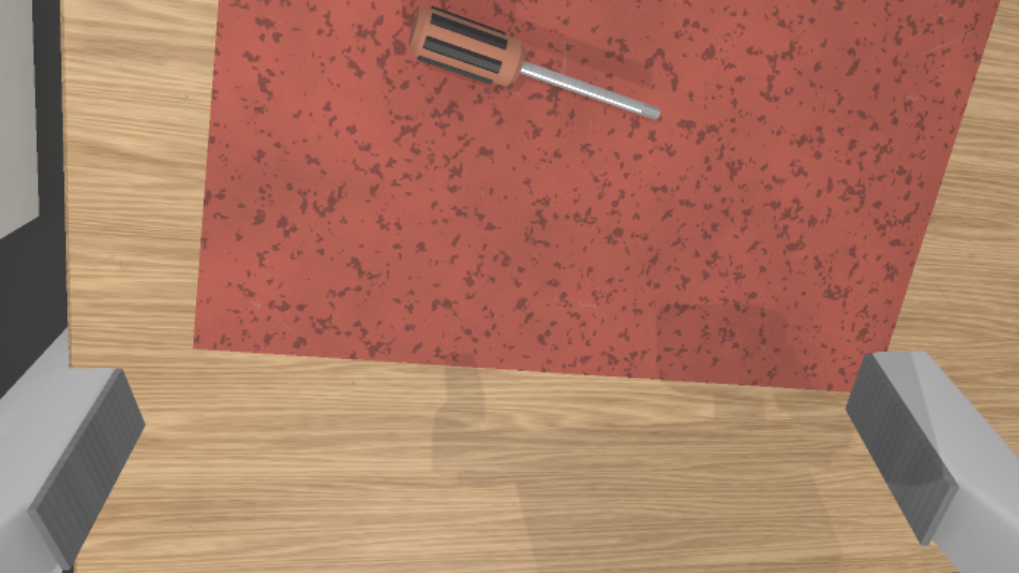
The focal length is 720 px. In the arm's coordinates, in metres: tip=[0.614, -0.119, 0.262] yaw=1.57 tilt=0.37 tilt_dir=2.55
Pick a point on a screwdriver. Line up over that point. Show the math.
Screwdriver: pixel (494, 57)
Spot straight below the gripper: (383, 151)
Error right in the image ≈ 0.049 m
Error up in the image ≈ 0.042 m
Image right, in the arm's axes = (cos(yaw), sin(yaw)) = (cos(1.57), sin(1.57)) = (0.001, 1.000)
Image up, in the arm's axes = (-sin(yaw), cos(yaw)) = (-1.000, 0.001)
Move = error right × image right + error up × image up = 0.049 × (0.001, 1.000) + 0.042 × (-1.000, 0.001) = (-0.042, 0.049) m
New position = tip + move = (0.614, -0.119) + (-0.042, 0.049) = (0.572, -0.070) m
Length of the move = √((-0.042)² + 0.049²) = 0.065 m
Lined up before the move (within 0.02 m)? 0.065 ≥ 0.02, so no
